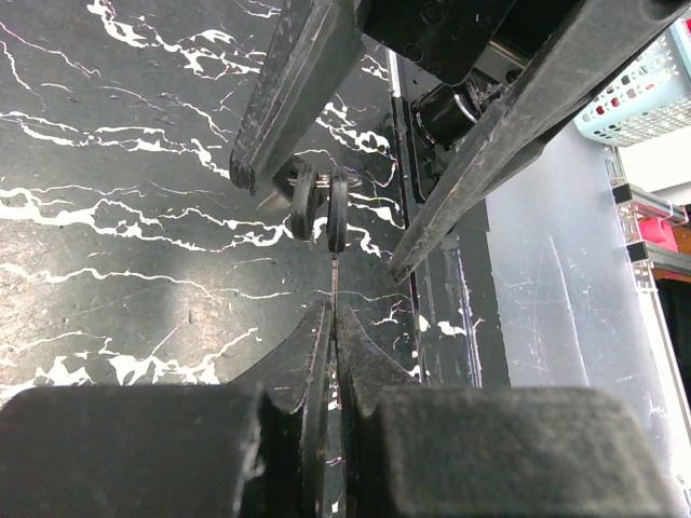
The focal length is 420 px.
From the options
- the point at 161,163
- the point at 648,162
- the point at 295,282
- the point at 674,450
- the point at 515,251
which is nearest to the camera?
the point at 161,163

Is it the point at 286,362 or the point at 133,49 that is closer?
the point at 286,362

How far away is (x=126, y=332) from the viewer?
26.0 cm

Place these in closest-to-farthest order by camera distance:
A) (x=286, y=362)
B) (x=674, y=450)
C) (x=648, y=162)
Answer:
(x=286, y=362) < (x=674, y=450) < (x=648, y=162)

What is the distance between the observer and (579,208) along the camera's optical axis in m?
0.650

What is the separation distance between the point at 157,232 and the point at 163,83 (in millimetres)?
120

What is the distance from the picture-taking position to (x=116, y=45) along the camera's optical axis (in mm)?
305

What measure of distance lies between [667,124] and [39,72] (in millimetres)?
903

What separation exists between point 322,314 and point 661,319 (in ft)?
2.602

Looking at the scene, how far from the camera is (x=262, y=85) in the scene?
98mm

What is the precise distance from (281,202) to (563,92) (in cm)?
27.6

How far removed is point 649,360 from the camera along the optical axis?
0.646m

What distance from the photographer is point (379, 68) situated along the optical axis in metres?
0.466

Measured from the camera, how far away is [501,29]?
0.436 ft

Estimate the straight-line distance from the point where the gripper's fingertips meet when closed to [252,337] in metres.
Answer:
0.169

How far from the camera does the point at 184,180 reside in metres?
0.306

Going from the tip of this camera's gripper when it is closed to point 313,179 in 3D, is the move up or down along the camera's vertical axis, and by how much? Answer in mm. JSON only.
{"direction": "up", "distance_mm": 42}

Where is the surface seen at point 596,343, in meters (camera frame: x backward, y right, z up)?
(-0.569, 0.352, -0.111)

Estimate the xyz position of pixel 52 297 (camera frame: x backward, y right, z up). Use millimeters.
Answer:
(-243, -165, -20)

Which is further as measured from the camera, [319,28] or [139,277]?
[139,277]

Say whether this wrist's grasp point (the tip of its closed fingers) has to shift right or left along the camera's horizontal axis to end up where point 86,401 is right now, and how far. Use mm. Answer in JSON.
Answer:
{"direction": "left", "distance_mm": 18}

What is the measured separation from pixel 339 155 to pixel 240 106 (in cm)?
10.0

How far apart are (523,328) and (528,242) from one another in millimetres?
122

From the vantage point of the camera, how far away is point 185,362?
274 millimetres

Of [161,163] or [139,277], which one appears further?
[161,163]

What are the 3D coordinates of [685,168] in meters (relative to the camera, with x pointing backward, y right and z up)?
(-0.911, 0.757, 0.203)

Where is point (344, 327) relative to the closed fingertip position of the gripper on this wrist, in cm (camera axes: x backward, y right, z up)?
(3.2, 0.4, 0.1)
